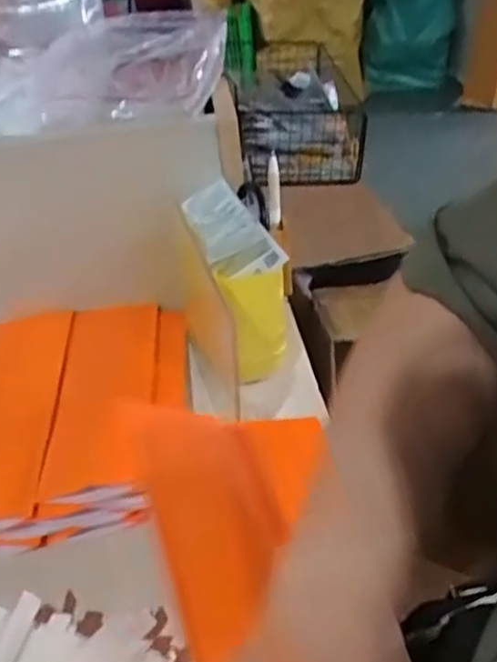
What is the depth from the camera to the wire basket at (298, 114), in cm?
85.6
